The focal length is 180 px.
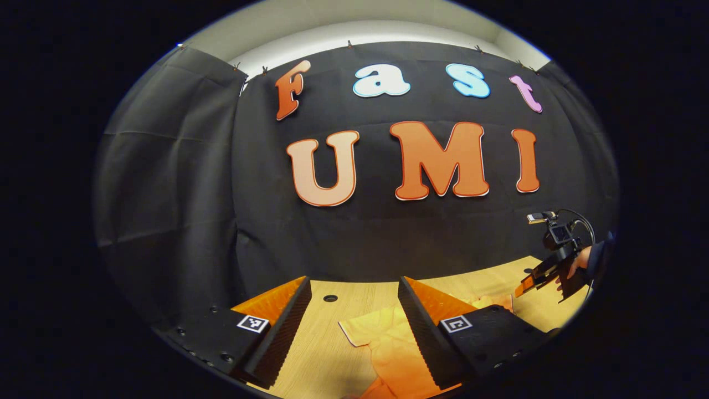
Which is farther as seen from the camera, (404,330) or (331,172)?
(331,172)

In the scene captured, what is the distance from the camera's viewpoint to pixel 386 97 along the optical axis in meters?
0.596

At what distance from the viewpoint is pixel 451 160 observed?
0.573 m

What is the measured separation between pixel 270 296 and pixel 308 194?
0.623 m

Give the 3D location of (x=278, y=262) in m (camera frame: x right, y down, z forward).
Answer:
(-0.331, 0.298, 0.683)

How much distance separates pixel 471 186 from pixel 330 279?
73.8 cm

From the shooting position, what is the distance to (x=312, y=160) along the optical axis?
0.690 metres

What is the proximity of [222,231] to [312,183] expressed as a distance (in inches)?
17.56

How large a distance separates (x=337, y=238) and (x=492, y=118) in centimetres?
90.2

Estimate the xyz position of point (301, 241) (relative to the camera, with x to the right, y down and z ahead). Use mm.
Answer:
(-230, 191, 735)

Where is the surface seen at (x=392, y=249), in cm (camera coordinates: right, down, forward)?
(15.4, 21.4, 68.0)

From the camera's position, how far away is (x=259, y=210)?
2.200ft

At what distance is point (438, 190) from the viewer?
597 millimetres

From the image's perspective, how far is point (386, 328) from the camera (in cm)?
37.8

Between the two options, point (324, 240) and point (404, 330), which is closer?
point (404, 330)

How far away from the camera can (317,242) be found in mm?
715

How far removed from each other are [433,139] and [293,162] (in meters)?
0.573

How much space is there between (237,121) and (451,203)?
1.086m

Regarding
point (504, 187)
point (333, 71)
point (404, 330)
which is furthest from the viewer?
point (333, 71)

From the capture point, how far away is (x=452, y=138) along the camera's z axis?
1.842 ft

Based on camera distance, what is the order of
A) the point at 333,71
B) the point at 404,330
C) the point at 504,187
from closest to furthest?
the point at 404,330
the point at 504,187
the point at 333,71

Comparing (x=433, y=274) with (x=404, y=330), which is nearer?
(x=404, y=330)

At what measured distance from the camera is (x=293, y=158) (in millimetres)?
697
